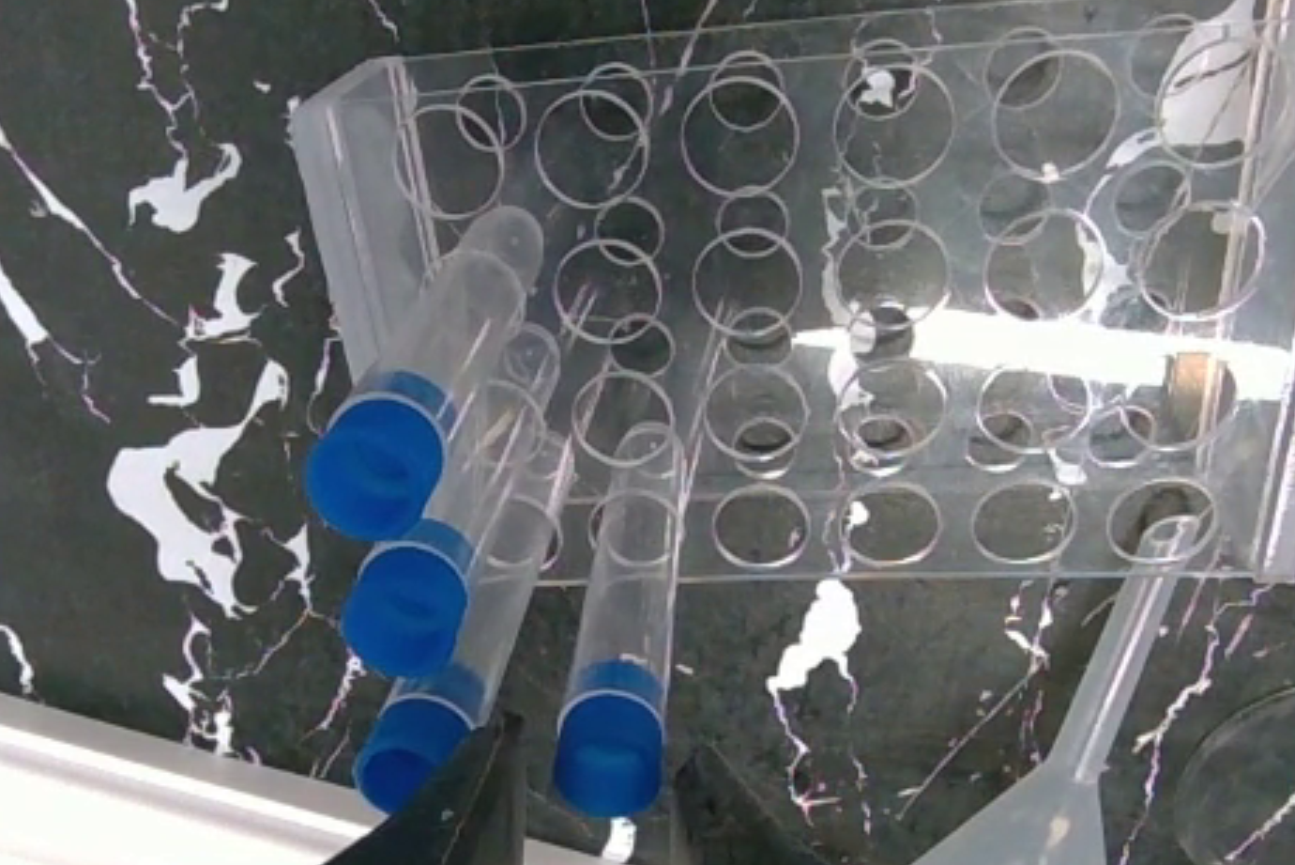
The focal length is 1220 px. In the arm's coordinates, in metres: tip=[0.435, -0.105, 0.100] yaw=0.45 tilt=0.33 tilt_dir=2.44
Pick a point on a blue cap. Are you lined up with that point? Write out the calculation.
Blue cap: pixel (420, 728)
Where the gripper would land: (592, 742)
Offset right in the picture ≈ -0.018 m
Offset up in the picture ≈ 0.006 m
Picture right, in the arm's axes = (cos(yaw), sin(yaw)) = (cos(0.45), sin(0.45)) = (0.900, 0.435)
Picture up, in the arm's axes = (-sin(yaw), cos(yaw)) = (-0.435, 0.900)
Move = offset right × picture right + offset up × picture up = -0.018 × (0.900, 0.435) + 0.006 × (-0.435, 0.900) = (-0.019, -0.002) m
Goal = tip + move = (0.435, -0.105) + (-0.019, -0.002) = (0.416, -0.107) m
Distance to move = √((-0.019)² + (-0.002)²) = 0.019 m
Lined up (within 0.02 m)? 0.019 < 0.02, so yes
